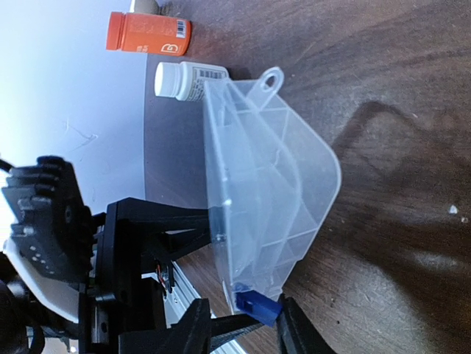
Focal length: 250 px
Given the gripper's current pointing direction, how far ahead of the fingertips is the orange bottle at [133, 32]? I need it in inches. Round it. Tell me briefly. About 9 inches.
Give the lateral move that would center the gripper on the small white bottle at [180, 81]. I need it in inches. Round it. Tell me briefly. I'd say 2 inches to the left.
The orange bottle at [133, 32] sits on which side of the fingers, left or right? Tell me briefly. Left, as far as I can tell.
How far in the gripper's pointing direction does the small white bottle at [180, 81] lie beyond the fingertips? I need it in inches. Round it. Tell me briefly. About 5 inches.
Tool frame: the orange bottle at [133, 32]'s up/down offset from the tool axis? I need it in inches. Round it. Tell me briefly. A correction of 6 inches up.
